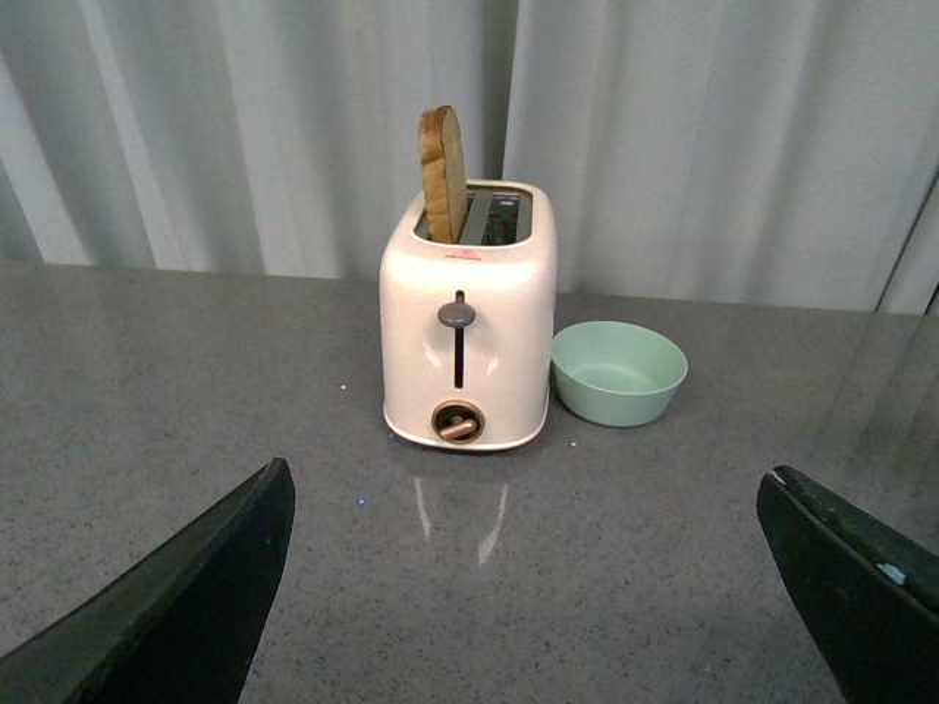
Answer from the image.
What depth would a depth sensor at the camera report for the cream toaster at pixel <467, 330>? Reply in plain English.
Answer: Somewhere near 15.4 in.
How far do I need to slide sideways to line up with the cream toaster at pixel <467, 330>? Reply in plain English.
Answer: Probably 0.4 in to the left.
